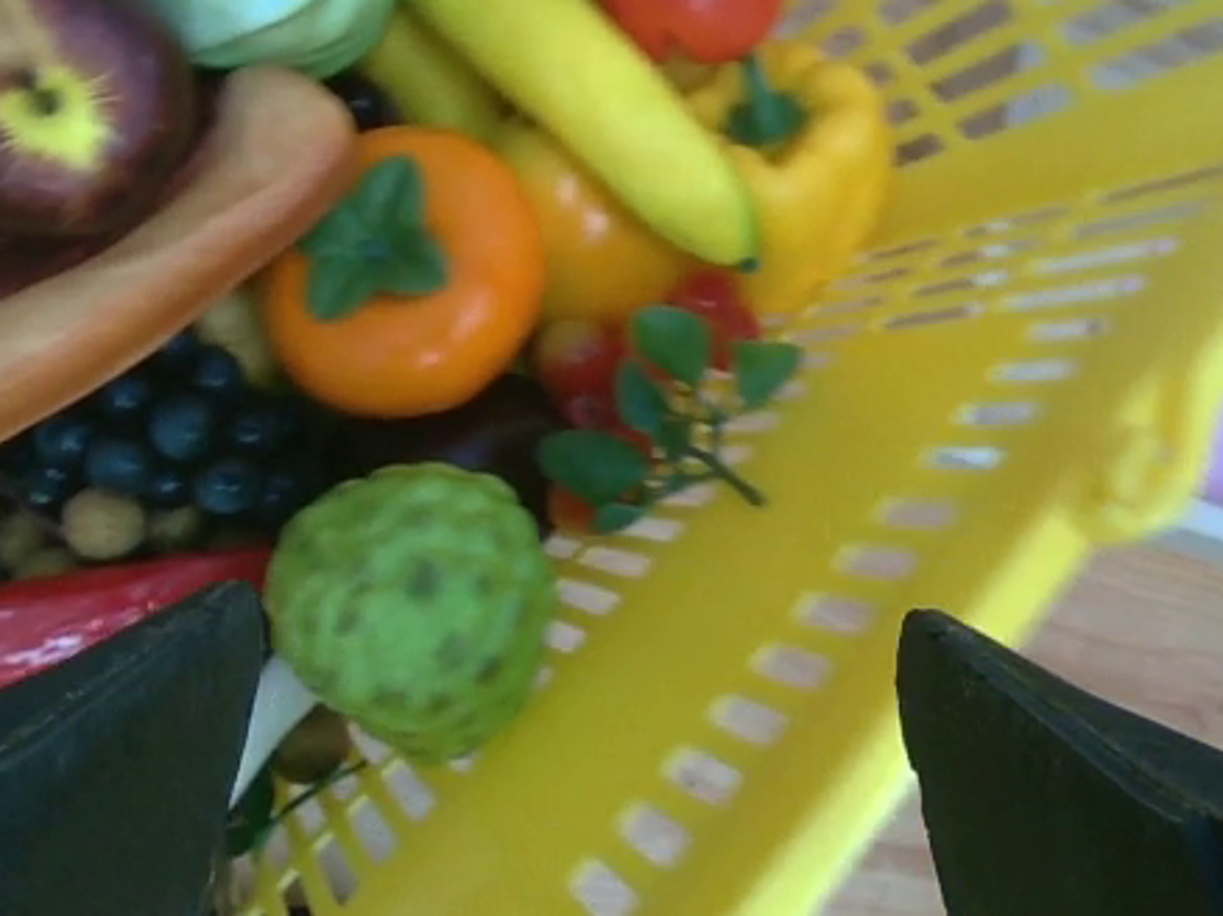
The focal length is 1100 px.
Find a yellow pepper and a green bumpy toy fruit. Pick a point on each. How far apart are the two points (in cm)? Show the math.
Yellow pepper: pixel (799, 118), depth: about 34.5 cm
Green bumpy toy fruit: pixel (409, 596), depth: about 26.2 cm
Difference across the image: about 18.0 cm
Depth difference = 34.5 - 26.2 = 8.3 cm
Distance = sqrt(difference across the image^2 + depth difference^2) = sqrt(18.0^2 + 8.3^2) = 19.8 cm
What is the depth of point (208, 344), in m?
0.31
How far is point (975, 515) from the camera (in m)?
0.23
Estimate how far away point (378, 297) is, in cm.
29.9
